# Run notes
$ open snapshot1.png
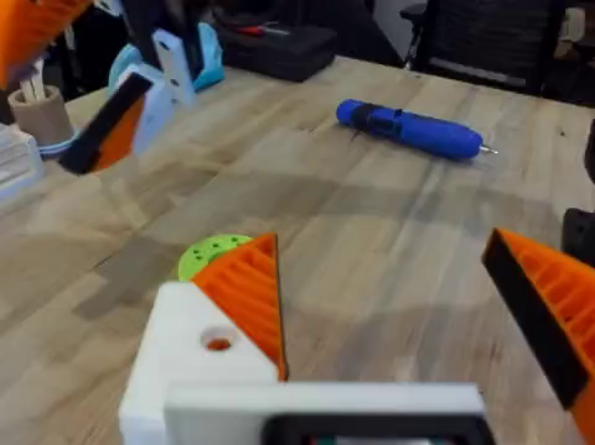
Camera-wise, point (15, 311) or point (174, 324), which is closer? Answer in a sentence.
Weighing point (15, 311) against point (174, 324) for camera distance, the nearer is point (174, 324).
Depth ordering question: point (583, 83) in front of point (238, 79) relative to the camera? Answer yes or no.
no
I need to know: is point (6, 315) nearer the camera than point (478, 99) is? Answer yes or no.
yes
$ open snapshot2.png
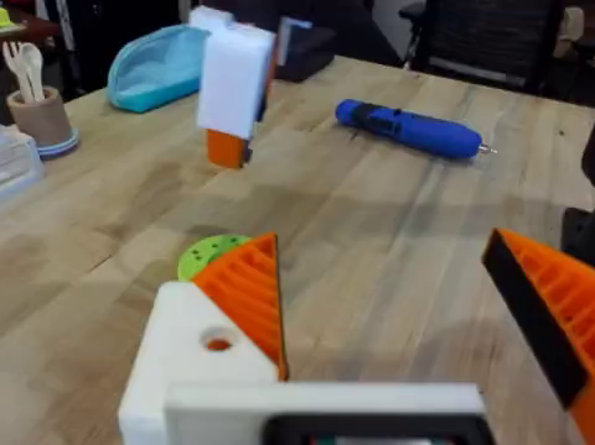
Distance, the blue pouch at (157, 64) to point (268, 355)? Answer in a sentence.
Taking depth into account, the blue pouch at (157, 64) and point (268, 355) are 0.667 metres apart.
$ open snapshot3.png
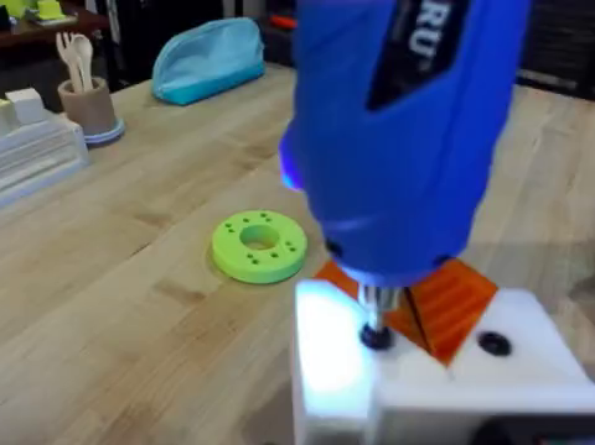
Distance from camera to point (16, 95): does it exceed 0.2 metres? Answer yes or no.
yes
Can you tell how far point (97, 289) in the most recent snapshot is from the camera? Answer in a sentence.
Measured from the camera, point (97, 289) in the most recent snapshot is 0.377 metres away.
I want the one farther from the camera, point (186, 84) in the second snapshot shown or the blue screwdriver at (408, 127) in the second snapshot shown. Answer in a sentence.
Of point (186, 84) in the second snapshot shown and the blue screwdriver at (408, 127) in the second snapshot shown, the camera is farther from point (186, 84) in the second snapshot shown.
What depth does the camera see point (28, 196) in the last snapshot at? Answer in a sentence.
From the lens, point (28, 196) in the last snapshot is about 0.475 metres away.
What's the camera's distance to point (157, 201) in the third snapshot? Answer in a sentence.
The scene depth at point (157, 201) in the third snapshot is 0.484 metres.
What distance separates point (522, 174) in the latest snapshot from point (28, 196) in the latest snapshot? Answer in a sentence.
Measured point to point, point (522, 174) in the latest snapshot and point (28, 196) in the latest snapshot are 0.591 metres apart.
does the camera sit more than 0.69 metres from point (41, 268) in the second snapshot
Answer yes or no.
no
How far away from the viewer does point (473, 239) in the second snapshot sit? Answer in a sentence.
Point (473, 239) in the second snapshot sits 0.484 metres from the camera.
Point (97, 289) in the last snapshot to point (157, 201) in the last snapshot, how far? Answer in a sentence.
Point (157, 201) in the last snapshot lies at a distance from point (97, 289) in the last snapshot of about 0.135 metres.
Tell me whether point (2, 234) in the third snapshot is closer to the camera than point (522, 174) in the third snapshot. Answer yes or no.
yes
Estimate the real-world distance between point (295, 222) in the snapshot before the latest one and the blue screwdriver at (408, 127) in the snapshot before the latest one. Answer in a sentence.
The straight-line distance between point (295, 222) in the snapshot before the latest one and the blue screwdriver at (408, 127) in the snapshot before the latest one is 0.244 metres.
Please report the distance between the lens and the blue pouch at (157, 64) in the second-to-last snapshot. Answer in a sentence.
The z-distance from the camera to the blue pouch at (157, 64) in the second-to-last snapshot is 0.678 metres.
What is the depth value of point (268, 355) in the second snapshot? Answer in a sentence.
The depth of point (268, 355) in the second snapshot is 0.105 metres.
